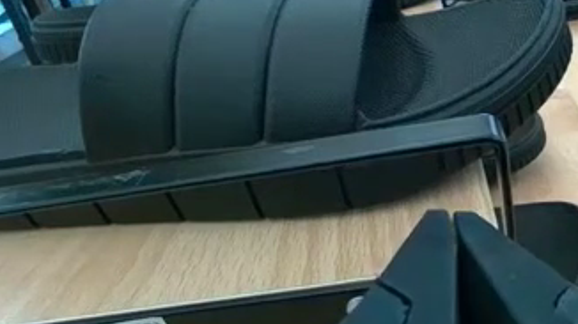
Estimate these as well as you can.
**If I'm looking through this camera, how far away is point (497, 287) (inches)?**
Roughly 2.8 in.

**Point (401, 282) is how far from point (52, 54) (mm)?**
My estimate is 350 mm.

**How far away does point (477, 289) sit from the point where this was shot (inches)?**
It's 3.2 in away.

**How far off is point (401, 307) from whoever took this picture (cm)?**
I'd say 6.7 cm.

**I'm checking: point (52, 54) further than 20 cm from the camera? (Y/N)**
Y.

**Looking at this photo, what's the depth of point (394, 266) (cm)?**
Point (394, 266) sits about 7.9 cm away.

